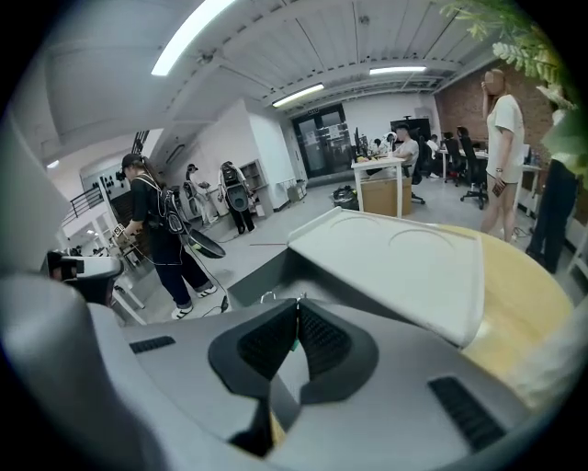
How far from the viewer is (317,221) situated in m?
0.25

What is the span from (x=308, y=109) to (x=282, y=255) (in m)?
4.91

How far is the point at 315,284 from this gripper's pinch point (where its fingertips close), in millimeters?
118

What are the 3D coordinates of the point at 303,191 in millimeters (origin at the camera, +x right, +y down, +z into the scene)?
(142, -1152, 3929)

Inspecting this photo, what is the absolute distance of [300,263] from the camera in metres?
0.24

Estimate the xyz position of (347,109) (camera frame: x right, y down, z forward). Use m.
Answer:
(1.475, -3.661, 3.242)

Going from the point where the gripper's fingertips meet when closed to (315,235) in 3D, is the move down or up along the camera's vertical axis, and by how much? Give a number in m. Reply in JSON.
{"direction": "up", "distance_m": 0.046}

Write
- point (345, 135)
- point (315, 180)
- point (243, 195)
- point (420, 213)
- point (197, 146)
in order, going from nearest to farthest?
point (420, 213) → point (243, 195) → point (197, 146) → point (345, 135) → point (315, 180)

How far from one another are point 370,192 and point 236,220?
234.4cm

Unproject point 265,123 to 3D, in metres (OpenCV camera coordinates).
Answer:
(-0.846, -2.699, 2.904)

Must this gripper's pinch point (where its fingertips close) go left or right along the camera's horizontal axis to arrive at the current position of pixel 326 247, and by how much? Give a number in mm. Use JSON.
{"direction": "right", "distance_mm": 45}

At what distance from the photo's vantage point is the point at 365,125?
10.840 feet

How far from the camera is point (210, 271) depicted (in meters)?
1.72

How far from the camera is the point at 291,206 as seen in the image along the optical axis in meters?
3.42

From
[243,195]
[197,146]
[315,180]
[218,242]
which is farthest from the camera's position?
[315,180]

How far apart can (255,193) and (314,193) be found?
5.999 ft

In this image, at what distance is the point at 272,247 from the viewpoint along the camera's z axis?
1.87 meters

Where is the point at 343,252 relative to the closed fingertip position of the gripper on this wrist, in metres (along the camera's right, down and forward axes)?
(0.063, -0.026, 0.061)

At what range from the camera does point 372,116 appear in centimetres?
309.9

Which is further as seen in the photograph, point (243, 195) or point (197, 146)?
point (197, 146)

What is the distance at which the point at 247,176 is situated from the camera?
3.03 metres

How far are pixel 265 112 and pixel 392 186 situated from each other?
11.722 ft

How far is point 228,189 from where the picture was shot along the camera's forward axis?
2133 millimetres

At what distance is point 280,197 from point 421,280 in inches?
138.72

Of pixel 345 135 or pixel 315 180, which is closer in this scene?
pixel 345 135

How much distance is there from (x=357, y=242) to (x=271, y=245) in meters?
1.85
